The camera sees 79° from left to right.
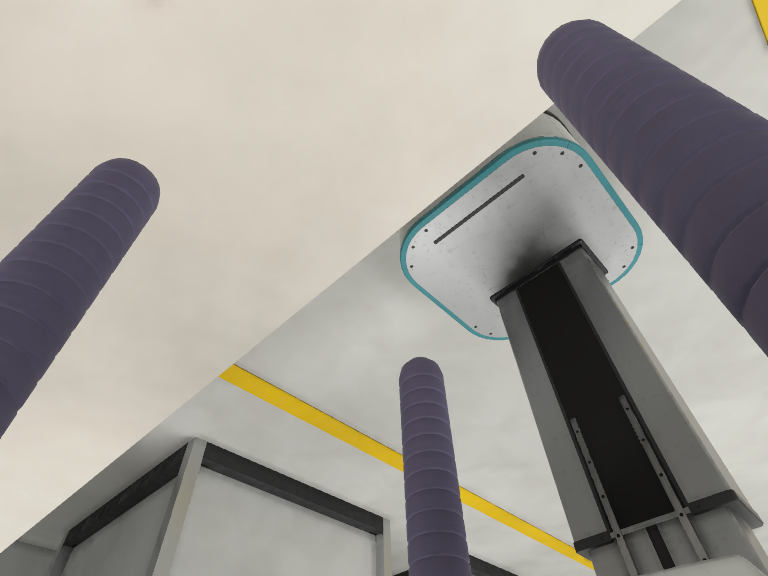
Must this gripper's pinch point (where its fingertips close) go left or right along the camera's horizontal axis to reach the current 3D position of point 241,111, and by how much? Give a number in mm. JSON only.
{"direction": "left", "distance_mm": 89}

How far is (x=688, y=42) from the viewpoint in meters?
1.07

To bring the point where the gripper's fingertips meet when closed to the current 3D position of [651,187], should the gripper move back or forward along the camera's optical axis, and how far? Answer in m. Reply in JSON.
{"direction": "back", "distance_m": 0.079}

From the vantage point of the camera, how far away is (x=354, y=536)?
2457 millimetres

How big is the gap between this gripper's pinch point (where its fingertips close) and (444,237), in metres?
0.96

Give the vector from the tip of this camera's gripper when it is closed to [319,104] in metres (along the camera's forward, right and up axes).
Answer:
(0.160, -0.038, 0.100)

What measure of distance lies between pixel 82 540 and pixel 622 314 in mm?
2940

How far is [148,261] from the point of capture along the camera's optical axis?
0.38 m

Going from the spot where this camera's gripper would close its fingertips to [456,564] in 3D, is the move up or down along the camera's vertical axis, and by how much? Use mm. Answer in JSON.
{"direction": "down", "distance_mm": 91}

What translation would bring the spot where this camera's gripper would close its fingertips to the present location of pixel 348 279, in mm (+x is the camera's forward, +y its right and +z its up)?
(1348, -110, 8)

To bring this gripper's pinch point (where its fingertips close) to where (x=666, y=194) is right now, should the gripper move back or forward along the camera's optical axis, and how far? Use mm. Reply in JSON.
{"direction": "back", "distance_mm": 82}

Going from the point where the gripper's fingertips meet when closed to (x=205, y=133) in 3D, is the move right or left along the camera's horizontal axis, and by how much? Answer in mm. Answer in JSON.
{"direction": "left", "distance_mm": 116}

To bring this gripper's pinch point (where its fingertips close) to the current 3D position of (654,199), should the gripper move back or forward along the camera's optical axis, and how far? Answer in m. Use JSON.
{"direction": "back", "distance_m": 0.079}

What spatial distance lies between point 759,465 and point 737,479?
0.485 ft

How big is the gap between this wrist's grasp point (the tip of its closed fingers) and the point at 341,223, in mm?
223

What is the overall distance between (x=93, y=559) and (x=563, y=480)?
8.064 feet

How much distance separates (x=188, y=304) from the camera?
0.41 metres

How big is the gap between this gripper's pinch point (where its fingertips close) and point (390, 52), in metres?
0.19

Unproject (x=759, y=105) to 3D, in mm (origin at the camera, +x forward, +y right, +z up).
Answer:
(1165, 948, 461)

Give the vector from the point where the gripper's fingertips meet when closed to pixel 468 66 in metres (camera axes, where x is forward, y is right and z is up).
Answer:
(0.148, 0.057, 0.119)
